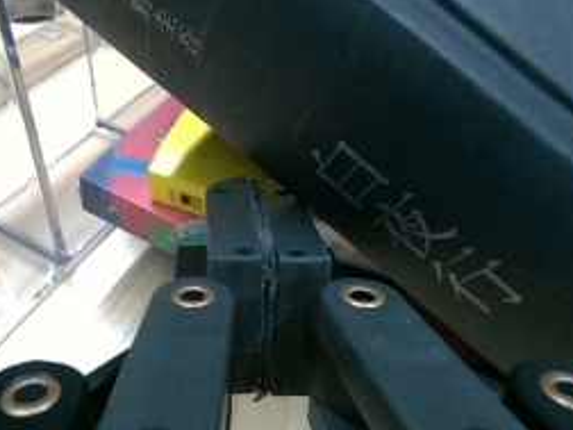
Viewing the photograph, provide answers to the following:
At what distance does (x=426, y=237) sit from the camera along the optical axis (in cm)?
8.8

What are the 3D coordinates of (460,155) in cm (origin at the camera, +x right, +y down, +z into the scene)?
(2.5, -0.9, 7.6)

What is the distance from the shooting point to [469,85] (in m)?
0.07

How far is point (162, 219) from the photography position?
0.15 m

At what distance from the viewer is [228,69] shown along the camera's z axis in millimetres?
102

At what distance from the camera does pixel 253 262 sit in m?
0.09

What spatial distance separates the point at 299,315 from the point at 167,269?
0.12m

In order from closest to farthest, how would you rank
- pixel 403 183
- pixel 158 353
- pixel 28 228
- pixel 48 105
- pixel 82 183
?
pixel 158 353 < pixel 403 183 < pixel 82 183 < pixel 28 228 < pixel 48 105

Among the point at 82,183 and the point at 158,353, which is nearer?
the point at 158,353

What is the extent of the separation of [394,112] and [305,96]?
1.7cm

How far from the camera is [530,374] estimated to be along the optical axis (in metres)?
0.07

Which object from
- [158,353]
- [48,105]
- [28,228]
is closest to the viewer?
[158,353]

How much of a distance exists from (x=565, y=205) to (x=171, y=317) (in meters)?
0.06

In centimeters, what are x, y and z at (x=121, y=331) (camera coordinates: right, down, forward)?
(-6.0, 4.2, 17.1)

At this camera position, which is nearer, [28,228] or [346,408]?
[346,408]

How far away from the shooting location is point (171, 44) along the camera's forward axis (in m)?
0.11

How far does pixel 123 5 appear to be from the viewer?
0.373 feet

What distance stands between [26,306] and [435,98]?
160 mm

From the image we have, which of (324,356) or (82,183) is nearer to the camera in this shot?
(324,356)

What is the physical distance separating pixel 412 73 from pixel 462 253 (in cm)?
3.1

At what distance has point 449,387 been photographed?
61 mm

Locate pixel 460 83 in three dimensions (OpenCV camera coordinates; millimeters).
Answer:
(23, -18, 72)
